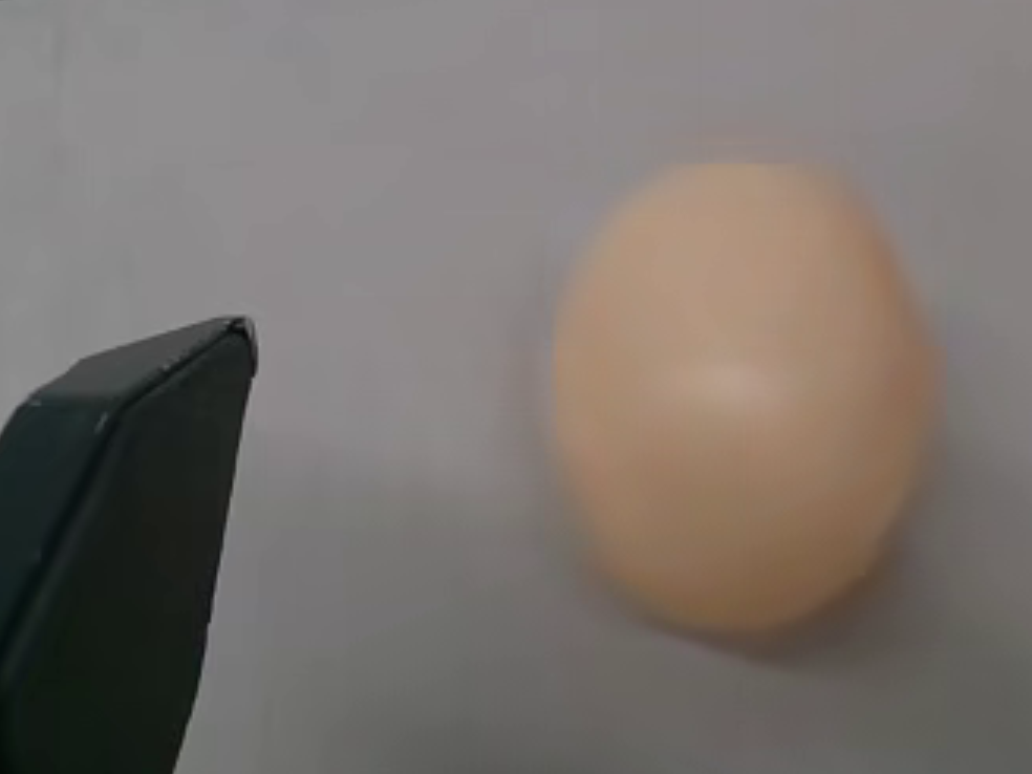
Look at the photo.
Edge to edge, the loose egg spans 1.5 inches.
